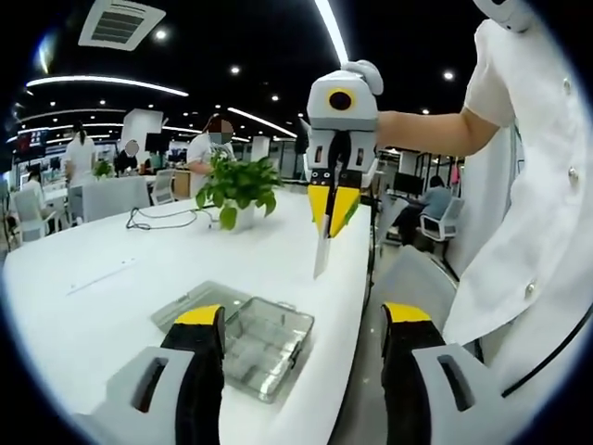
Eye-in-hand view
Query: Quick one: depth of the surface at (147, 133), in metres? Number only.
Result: 2.449
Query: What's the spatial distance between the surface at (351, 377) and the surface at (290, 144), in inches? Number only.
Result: 216.9
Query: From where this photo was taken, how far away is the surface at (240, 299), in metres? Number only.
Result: 0.323
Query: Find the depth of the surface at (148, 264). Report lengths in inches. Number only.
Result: 15.7
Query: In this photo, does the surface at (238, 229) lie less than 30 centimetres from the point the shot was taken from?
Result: no
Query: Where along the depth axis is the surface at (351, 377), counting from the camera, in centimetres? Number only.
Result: 22.6
